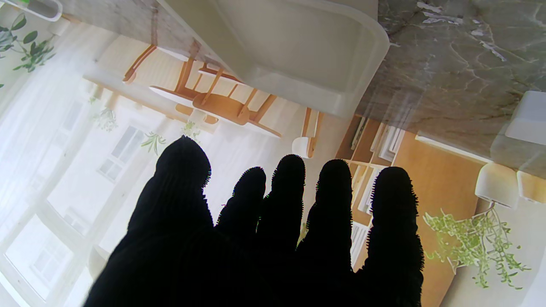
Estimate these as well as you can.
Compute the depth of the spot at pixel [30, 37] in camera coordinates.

75.2 cm

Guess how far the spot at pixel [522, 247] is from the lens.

40.6 cm

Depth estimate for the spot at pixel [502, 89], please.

23.1 cm

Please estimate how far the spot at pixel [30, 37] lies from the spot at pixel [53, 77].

20.4 cm

